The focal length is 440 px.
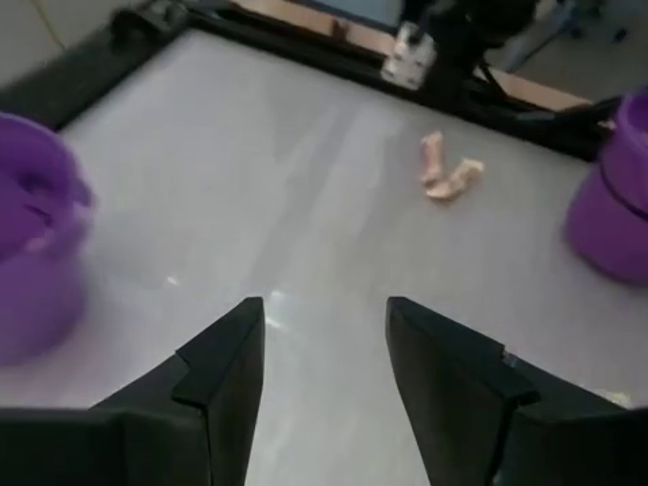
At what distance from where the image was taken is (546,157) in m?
0.579

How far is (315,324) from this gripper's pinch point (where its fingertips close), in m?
0.249

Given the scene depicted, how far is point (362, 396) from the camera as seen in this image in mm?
326

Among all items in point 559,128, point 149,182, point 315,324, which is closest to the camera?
point 315,324

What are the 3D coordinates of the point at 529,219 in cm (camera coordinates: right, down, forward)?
(22.2, -2.6, 49.5)

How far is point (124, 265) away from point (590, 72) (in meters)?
3.270

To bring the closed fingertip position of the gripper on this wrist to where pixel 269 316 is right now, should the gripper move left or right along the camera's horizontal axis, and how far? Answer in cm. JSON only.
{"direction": "left", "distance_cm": 4.5}

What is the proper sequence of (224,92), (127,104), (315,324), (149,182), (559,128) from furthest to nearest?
(559,128) → (224,92) → (127,104) → (149,182) → (315,324)

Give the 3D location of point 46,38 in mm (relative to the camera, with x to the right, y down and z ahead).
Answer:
(-1233, -911, 1834)

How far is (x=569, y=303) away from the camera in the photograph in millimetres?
429

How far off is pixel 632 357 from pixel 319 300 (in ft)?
0.922

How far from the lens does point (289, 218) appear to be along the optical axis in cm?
42.2

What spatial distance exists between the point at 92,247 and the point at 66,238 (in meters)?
0.132

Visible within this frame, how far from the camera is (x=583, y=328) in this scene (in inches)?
16.25

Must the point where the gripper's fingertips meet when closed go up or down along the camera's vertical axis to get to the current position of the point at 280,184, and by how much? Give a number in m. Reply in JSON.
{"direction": "up", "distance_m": 0.080}

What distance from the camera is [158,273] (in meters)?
0.353

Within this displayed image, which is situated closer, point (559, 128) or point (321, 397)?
point (321, 397)

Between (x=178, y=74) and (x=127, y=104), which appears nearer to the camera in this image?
(x=127, y=104)

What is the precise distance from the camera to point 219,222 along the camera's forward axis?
40.1 cm

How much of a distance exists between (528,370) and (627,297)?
46.2 centimetres

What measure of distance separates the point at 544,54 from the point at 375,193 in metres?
3.009

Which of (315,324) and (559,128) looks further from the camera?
(559,128)

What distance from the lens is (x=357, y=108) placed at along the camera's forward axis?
564 millimetres

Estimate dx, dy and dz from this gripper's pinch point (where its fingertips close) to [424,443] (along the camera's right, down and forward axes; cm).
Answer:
(1.9, 2.0, -2.2)

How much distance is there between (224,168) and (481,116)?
348 mm

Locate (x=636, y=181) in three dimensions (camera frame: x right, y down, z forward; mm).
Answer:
(255, -50, 380)

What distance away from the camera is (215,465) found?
0.060 m
